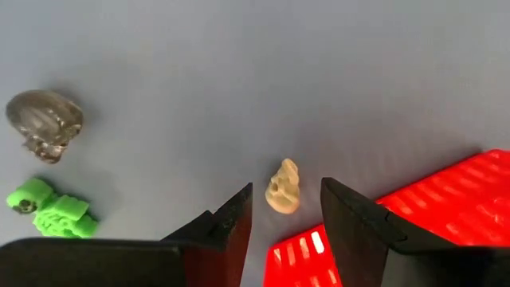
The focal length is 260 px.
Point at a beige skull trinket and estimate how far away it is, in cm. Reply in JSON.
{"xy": [282, 186], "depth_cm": 10.8}
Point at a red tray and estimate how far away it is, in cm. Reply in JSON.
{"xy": [446, 207], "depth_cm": 10.6}
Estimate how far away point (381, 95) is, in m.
0.109
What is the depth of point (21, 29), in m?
0.085
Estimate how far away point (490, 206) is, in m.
0.099
